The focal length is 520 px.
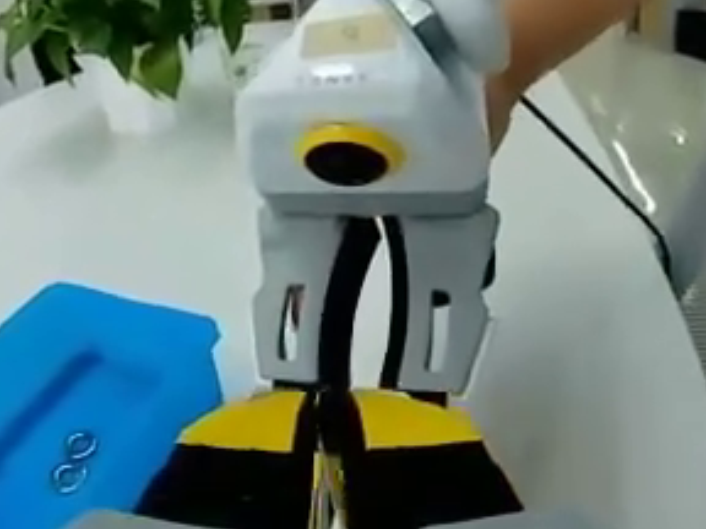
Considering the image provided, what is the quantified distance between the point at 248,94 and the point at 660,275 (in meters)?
0.328

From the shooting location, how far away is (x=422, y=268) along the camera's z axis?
0.170 m

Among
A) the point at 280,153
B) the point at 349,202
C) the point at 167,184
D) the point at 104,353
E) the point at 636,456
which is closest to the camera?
the point at 280,153

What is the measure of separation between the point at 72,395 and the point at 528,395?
25.4 cm

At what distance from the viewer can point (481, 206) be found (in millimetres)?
166

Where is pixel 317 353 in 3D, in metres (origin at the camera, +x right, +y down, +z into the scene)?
(-0.012, 0.030, 0.172)

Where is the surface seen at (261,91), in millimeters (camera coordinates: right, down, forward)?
(-24, -44, 126)

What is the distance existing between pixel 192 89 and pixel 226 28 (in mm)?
300

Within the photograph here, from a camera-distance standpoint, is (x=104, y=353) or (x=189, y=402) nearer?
(x=189, y=402)

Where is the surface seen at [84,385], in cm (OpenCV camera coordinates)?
(-15.5, 7.9, 27.3)

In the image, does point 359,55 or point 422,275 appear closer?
point 359,55

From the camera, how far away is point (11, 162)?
0.611 metres

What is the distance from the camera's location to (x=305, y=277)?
0.180m

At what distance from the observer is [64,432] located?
0.793ft

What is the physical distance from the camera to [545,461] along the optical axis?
22.5 cm

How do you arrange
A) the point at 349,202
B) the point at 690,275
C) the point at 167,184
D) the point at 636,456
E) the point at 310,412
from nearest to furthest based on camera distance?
the point at 310,412
the point at 349,202
the point at 636,456
the point at 690,275
the point at 167,184

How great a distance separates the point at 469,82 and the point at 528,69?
0.301ft

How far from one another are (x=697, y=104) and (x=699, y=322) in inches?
156.82

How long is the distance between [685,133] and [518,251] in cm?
320.8

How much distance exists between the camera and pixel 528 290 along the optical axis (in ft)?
1.113

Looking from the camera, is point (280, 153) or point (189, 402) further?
point (189, 402)

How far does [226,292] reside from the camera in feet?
1.172

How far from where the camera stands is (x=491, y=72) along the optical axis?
145 mm
